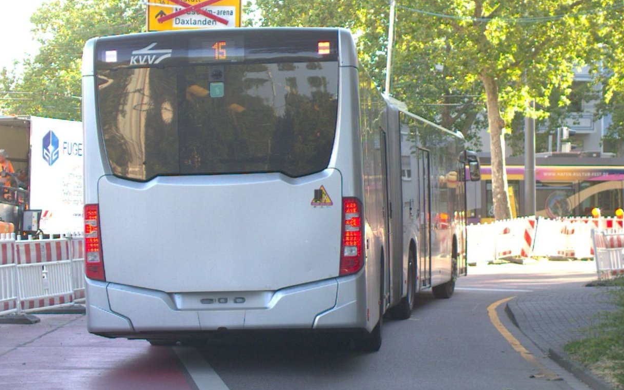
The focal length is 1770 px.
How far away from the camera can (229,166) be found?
15.0 m

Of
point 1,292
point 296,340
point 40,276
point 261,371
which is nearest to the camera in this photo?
point 261,371

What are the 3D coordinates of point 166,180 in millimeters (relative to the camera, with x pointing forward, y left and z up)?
(15085, 1243, 120)

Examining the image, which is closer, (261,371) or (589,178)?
(261,371)

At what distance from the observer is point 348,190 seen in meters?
14.9

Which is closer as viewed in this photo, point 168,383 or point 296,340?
point 168,383

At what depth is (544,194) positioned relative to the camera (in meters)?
57.5

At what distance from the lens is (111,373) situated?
1578 centimetres

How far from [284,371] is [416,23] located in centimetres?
3083

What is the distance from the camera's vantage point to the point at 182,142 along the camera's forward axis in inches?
593

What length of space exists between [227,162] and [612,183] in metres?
46.8

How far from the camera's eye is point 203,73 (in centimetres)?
1508

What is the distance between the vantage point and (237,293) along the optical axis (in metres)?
15.0

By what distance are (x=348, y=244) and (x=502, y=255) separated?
31411 millimetres

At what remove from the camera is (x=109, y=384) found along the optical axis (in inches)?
584

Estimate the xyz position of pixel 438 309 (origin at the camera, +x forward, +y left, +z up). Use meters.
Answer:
(27.26, -1.95, -1.75)

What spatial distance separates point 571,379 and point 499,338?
17.5ft

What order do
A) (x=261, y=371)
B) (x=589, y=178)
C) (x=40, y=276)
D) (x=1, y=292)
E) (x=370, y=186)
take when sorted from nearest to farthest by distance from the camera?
1. (x=370, y=186)
2. (x=261, y=371)
3. (x=1, y=292)
4. (x=40, y=276)
5. (x=589, y=178)

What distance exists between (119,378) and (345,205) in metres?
2.50

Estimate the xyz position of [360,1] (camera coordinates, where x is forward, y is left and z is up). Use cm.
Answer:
(4690, -128, 508)

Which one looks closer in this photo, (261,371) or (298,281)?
(298,281)

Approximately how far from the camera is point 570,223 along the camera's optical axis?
49.0m

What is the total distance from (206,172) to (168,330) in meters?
1.38
